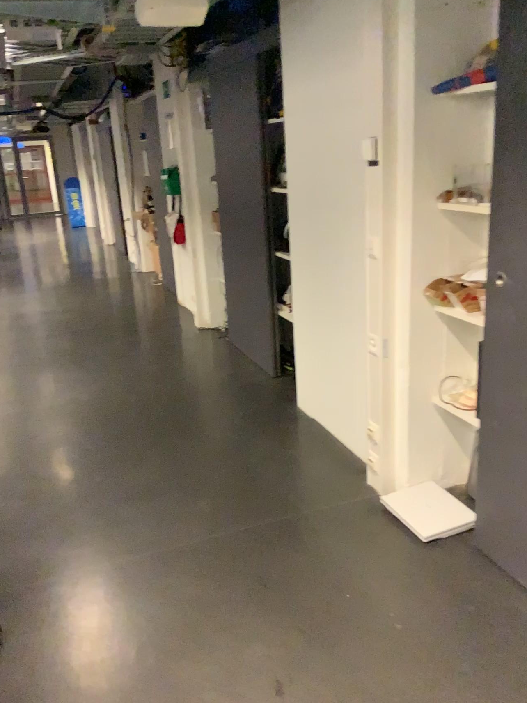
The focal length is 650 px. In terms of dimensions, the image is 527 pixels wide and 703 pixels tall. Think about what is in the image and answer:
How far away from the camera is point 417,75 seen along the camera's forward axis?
2.39 m

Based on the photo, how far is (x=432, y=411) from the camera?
9.13 ft

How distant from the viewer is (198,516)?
9.31 ft

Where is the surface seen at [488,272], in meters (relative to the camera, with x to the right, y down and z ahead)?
(0.73, -0.26, 2.13)

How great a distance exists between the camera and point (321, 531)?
2667mm

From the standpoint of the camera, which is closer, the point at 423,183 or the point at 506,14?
the point at 506,14

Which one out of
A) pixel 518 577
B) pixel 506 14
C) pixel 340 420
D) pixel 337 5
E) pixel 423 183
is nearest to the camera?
pixel 506 14

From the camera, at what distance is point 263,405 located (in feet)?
13.1

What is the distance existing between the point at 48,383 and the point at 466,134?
10.7ft

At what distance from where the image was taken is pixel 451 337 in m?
2.74

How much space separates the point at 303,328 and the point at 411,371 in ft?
3.20

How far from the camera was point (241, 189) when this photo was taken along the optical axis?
14.8 feet

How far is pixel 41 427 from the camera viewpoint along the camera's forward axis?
3.86 metres

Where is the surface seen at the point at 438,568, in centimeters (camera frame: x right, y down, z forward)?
(64, 80, 240)

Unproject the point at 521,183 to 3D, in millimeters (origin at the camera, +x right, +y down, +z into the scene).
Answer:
(776, -504, 1961)

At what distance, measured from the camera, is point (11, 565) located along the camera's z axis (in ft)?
8.40

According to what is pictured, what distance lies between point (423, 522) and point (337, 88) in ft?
6.19

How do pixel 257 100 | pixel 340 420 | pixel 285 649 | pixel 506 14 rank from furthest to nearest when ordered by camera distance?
pixel 257 100
pixel 340 420
pixel 285 649
pixel 506 14

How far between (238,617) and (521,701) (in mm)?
896

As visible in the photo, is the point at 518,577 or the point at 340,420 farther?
the point at 340,420

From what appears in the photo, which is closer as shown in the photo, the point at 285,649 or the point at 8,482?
the point at 285,649

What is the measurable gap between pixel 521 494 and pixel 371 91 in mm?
1559

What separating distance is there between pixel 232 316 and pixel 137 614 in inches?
118
